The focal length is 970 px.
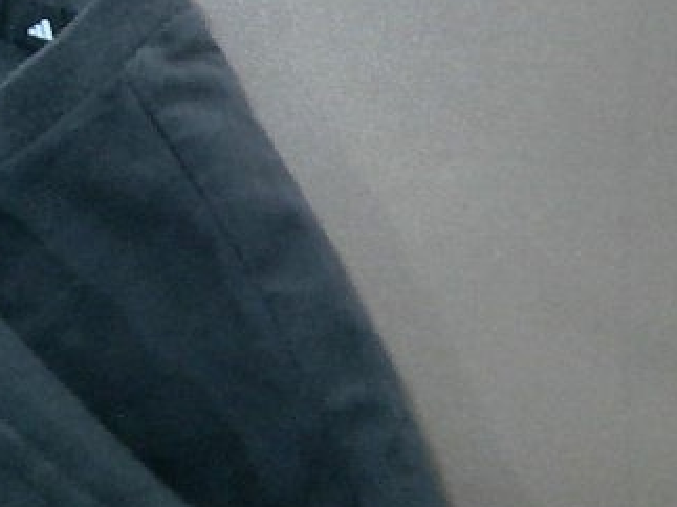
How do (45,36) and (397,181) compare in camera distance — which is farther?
(45,36)

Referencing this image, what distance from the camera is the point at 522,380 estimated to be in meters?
0.17

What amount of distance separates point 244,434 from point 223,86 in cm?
6.9

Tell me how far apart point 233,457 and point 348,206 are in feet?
0.17

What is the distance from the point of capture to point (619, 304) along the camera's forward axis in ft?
0.56

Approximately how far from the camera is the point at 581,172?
0.18 m

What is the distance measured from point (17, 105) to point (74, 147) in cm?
1.7

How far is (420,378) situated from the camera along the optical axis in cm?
17.6

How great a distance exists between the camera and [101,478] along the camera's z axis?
17.0 centimetres

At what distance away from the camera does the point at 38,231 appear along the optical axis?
0.19m

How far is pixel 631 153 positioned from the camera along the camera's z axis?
0.587 ft

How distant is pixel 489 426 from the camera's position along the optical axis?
171mm

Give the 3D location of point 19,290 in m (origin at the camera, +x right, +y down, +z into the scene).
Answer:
(-0.064, 0.007, 0.192)

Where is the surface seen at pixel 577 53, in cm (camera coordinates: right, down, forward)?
(4.6, -3.8, 18.7)

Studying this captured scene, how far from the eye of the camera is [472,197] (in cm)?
18.3

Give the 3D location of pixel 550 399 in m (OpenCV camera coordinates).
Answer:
(0.036, 0.025, 0.170)

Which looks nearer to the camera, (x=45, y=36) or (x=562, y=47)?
(x=562, y=47)

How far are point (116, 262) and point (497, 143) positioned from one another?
77 mm

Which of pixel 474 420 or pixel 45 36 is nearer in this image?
pixel 474 420

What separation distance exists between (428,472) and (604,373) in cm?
3.4
